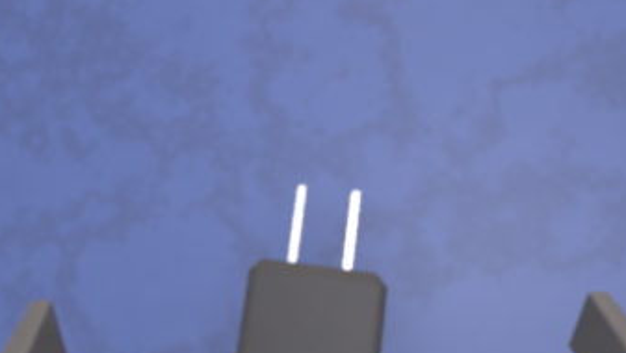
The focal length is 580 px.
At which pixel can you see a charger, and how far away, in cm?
(309, 344), 12.3 cm

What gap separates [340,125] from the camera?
0.153 meters

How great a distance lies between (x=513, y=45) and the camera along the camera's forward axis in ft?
0.511

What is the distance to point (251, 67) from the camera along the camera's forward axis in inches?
6.26

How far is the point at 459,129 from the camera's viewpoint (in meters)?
0.151

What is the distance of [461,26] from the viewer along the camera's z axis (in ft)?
0.519

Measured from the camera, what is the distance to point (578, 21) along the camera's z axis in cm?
15.6

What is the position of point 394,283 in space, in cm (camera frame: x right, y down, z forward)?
(2.0, 2.6, 14.2)

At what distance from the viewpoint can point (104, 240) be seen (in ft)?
0.489

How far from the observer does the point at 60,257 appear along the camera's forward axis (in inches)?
5.85

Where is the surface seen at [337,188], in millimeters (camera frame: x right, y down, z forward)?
(6, 3, 149)
